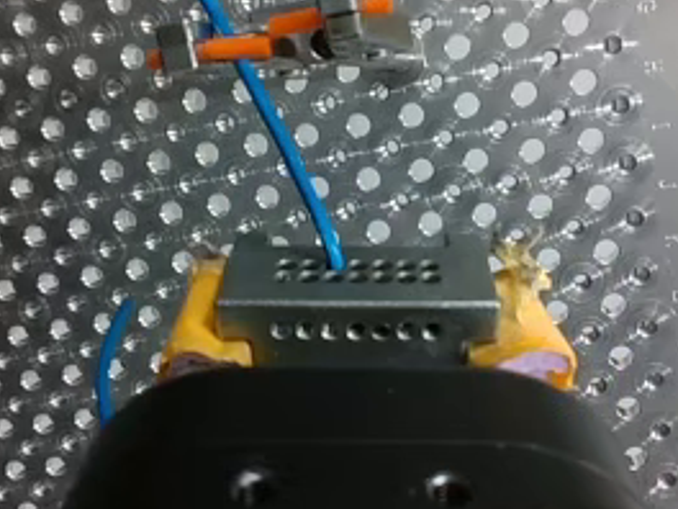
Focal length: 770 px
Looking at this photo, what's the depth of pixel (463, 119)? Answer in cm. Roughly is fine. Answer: Depth: 29 centimeters.
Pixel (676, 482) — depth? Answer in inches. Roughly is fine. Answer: It's roughly 12 inches from the lens.
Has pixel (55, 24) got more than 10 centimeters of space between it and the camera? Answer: yep
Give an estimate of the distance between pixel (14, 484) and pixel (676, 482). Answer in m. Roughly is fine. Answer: The distance is about 0.29 meters.
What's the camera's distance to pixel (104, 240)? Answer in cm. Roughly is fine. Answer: Roughly 32 centimeters.
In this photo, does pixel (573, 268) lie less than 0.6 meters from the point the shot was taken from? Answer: yep
